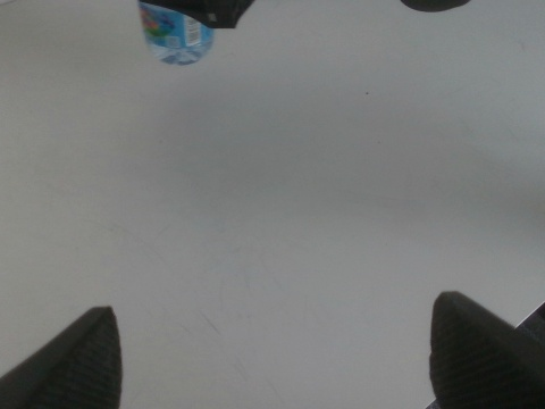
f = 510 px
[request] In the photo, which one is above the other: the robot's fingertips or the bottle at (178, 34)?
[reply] The bottle at (178, 34)
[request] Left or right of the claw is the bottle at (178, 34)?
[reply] Left
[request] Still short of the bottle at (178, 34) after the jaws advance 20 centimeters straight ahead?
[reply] Yes
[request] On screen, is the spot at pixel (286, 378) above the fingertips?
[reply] No
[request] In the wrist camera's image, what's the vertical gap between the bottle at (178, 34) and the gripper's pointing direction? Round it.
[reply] Up 4 centimeters
